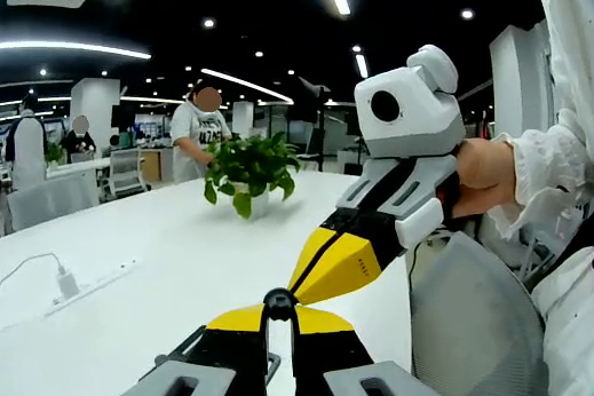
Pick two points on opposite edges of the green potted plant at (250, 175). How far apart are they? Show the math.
Real size ≈ 26.7 cm
Edges: (248, 138), (254, 216)
Size in the image = √((254 − 248)² + (216 − 138)²) = 78 px
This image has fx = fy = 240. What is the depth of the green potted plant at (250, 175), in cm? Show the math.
Depth = focal length × real size / size in the image = 240 × 26.7 / 78 = 82.2 cm
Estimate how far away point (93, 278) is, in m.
0.403
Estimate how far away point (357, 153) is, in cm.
439.0
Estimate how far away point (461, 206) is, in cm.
15.6
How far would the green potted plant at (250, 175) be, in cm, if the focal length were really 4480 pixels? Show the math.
Depth = focal length × real size / size in the image = 4480 × 26.7 / 78 = 1533.5 cm
